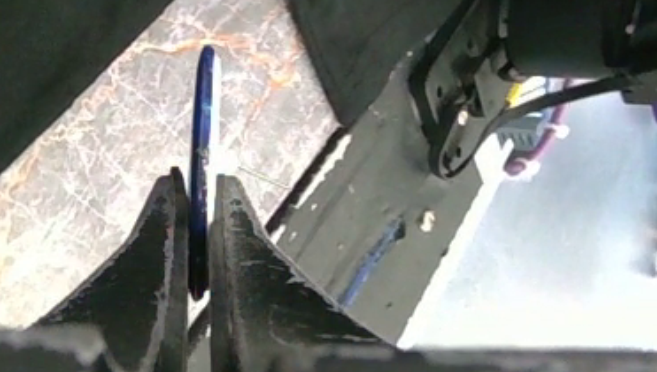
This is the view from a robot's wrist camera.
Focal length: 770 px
What is the depth value of pixel (507, 339)? Use mm. 517 millimetres
Which has more distance from the camera: pixel (64, 307) or pixel (344, 0)? pixel (344, 0)
What's the range from the camera to pixel (432, 107)? Use mm. 387 millimetres
I need to know: is pixel (436, 66) over 900 millimetres from the camera? Reply YES or NO. NO
Is it the case that pixel (342, 82) lies farther from the camera than pixel (59, 170)? Reply YES or NO. YES
Let me check the distance from pixel (64, 307) to pixel (59, 170). Use mm. 143 millimetres
